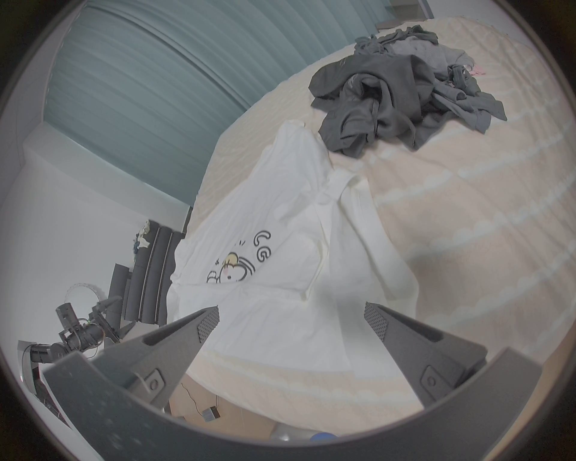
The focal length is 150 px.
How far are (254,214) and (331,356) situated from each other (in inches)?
11.16

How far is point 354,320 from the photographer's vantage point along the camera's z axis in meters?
0.138

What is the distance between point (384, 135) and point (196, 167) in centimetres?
198.1

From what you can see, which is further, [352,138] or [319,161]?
[319,161]

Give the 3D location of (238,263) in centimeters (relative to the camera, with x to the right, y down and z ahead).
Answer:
(-10.0, 6.5, 30.1)

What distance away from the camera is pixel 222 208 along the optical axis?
450mm

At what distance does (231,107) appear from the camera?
1.111 m

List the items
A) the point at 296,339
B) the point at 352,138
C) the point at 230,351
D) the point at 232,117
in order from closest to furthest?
the point at 296,339 < the point at 352,138 < the point at 230,351 < the point at 232,117

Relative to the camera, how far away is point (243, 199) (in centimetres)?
38.7

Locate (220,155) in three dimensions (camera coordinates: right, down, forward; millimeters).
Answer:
(-372, -418, 772)

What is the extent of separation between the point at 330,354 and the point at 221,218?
1.364ft

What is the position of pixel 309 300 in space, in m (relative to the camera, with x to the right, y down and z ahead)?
(0.026, 0.082, 0.175)

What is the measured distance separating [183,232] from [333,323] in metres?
2.299

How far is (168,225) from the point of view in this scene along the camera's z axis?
1.744m

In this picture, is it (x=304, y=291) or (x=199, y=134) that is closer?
(x=304, y=291)

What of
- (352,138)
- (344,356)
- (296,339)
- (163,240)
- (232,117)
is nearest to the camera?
(344,356)

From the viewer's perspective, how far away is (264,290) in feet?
0.738

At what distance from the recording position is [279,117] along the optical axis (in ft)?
1.652

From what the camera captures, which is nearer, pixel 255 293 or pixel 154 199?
pixel 255 293

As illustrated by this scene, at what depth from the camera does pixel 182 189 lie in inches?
71.86

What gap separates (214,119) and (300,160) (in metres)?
1.455

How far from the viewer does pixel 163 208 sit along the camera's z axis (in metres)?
1.732

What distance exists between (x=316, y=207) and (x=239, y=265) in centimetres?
18.5
